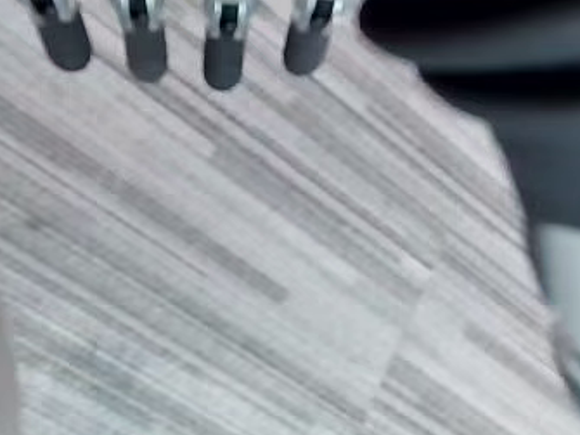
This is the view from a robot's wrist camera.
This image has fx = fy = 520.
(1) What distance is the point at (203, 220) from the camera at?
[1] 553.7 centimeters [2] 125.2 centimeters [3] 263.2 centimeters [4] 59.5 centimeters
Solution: [4] 59.5 centimeters
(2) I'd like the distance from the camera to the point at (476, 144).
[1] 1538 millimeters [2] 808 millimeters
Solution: [2] 808 millimeters
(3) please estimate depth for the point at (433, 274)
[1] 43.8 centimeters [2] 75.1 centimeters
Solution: [2] 75.1 centimeters
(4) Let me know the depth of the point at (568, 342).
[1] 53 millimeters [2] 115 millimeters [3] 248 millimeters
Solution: [3] 248 millimeters
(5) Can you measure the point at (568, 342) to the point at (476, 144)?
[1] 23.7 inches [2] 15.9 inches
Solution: [1] 23.7 inches
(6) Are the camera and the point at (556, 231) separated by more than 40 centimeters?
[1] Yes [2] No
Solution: [2] No
